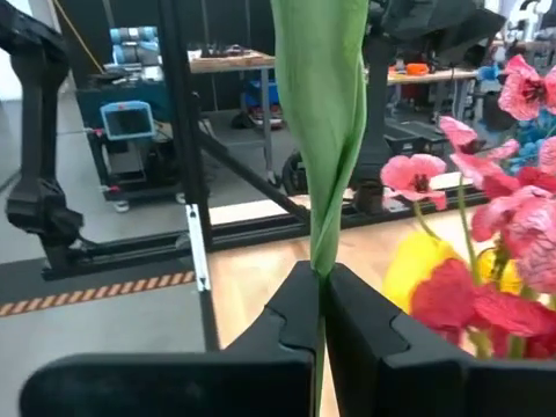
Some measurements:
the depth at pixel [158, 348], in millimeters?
1579 mm
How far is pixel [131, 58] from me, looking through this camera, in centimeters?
242.5 cm
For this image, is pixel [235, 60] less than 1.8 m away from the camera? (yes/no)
No
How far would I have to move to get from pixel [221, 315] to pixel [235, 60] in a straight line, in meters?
2.328 m
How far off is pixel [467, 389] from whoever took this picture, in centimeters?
3.6 cm
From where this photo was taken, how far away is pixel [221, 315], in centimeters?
57.1 cm
